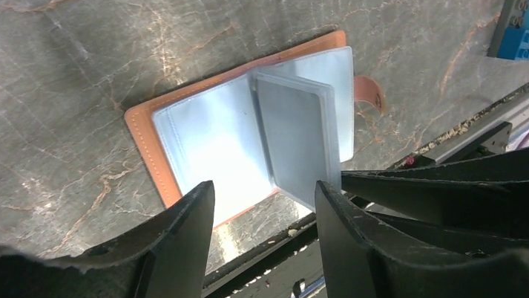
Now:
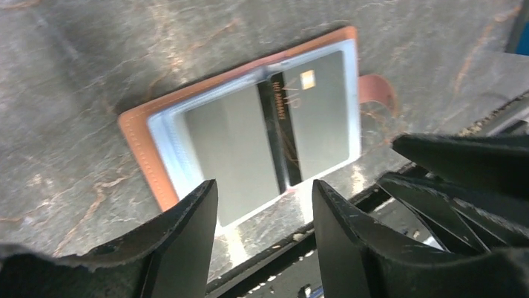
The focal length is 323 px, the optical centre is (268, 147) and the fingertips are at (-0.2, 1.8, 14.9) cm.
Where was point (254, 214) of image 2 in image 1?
[251, 208]
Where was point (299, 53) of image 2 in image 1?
[292, 56]
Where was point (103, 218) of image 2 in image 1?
[108, 209]
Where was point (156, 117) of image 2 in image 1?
[160, 112]
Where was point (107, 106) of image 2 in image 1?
[114, 103]
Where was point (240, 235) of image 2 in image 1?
[237, 229]
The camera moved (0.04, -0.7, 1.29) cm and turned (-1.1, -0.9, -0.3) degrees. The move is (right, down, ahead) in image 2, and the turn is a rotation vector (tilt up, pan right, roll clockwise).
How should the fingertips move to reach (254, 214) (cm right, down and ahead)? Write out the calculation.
Same point in image 1: (251, 208)
Lens distortion: small
Corrected for the turn = (251, 208) rotated by (1.1, 0.9, 0.3) degrees = (256, 201)
Disparity in y = 201 - 214 = -13 px
Pixels from centre = 201 - 147 = 54 px
Depth = (focal length × move down - pixels from centre × move ahead) / disparity = (323 × (-0.7) - 54 × 1.29) / (-13) = (-226.1 - 69.66) / (-13) = -295.76 / (-13) = 22.8 cm
Right of the camera = (x - centre x) × depth / focal length = (254 - 268) × 22.8 / 323 = -1.0 cm
Down from the camera = (y - centre y) × depth / focal length = (214 - 147) × 22.8 / 323 = 4.7 cm
From the fingertips = (right, down, depth) - fingertips = (-1.0, 4.7, 22.8) - (-0.2, 1.8, 14.9) = (-0.8, 2.9, 7.9) cm
Is that point where the fingertips would close? no
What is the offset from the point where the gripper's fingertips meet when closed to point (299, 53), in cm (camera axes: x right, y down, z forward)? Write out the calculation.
Same point in image 1: (292, 56)
Lens distortion: small
Corrected for the turn = (292, 56) rotated by (1.1, 0.9, 0.3) degrees = (298, 49)
Disparity in y = 49 - 53 = -4 px, too small to triangulate
Depth ≈ 19.5 cm
Right of the camera = (x - centre x) × depth / focal length = (299 - 268) × 19.5 / 323 = 1.9 cm
Down from the camera = (y - centre y) × depth / focal length = (53 - 147) × 19.5 / 323 = -5.7 cm
From the fingertips = (right, down, depth) - fingertips = (1.9, -5.7, 19.5) - (-0.2, 1.8, 14.9) = (2.1, -7.5, 4.6) cm
Is that point where the fingertips would close? no
